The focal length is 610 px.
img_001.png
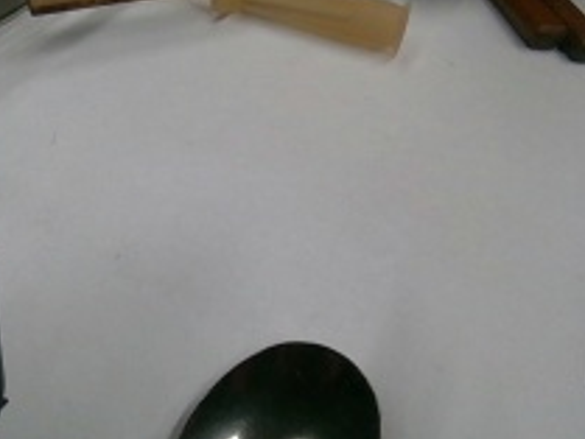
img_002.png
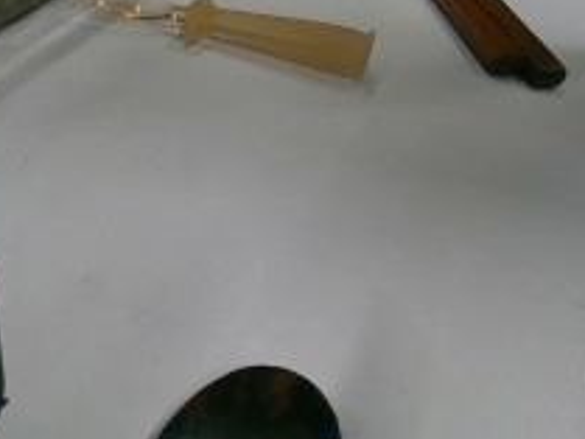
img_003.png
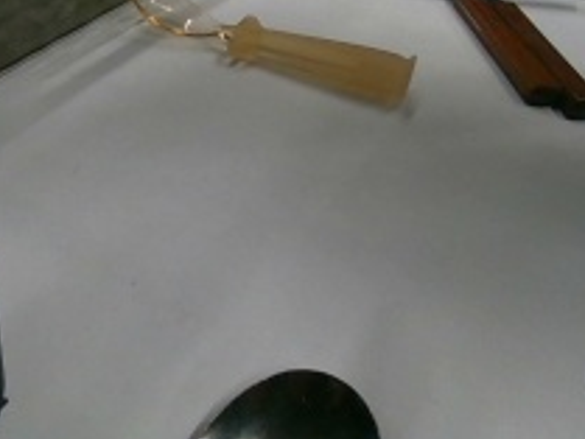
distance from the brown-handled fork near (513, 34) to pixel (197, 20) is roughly 16.1 cm
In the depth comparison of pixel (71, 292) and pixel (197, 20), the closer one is pixel (71, 292).
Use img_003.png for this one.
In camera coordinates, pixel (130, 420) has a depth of 14.5 cm.
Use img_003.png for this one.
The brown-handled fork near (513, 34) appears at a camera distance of 32.2 cm.
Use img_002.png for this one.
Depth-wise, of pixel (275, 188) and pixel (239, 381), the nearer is pixel (239, 381).
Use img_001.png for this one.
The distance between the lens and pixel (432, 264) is 18.5 cm.
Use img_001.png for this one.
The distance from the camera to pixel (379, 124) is 22.5 cm.
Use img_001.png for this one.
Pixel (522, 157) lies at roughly 22.7 cm from the camera.
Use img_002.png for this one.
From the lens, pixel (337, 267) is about 18.9 cm away.
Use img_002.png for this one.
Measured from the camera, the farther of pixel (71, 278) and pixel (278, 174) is pixel (278, 174).
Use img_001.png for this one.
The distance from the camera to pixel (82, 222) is 17.0 cm.
